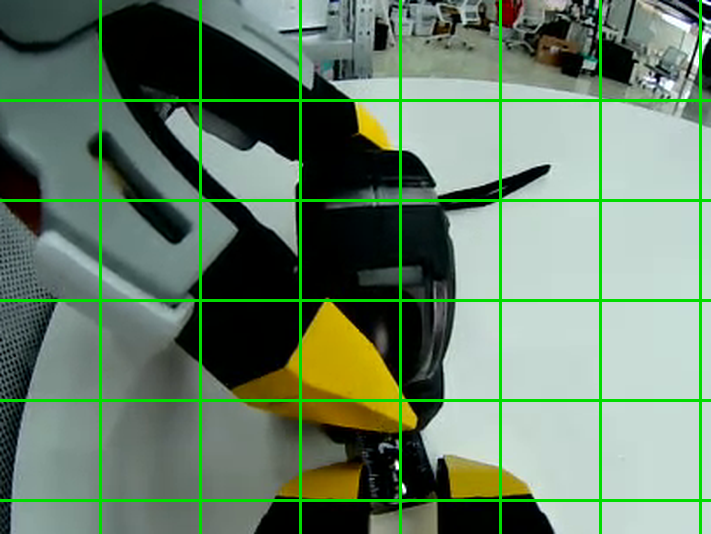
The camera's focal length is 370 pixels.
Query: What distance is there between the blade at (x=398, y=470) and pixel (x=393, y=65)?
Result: Roughly 336 centimetres.
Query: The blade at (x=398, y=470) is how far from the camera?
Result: Roughly 11 centimetres.
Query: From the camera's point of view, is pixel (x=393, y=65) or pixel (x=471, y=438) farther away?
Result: Pixel (x=393, y=65).
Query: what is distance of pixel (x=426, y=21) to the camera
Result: Roughly 355 centimetres.
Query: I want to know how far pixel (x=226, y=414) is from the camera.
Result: Roughly 14 centimetres.
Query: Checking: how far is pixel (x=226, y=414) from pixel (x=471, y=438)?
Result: Roughly 10 centimetres.
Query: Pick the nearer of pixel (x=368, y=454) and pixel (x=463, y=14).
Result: Pixel (x=368, y=454).
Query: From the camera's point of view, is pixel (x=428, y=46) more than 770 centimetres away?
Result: No.
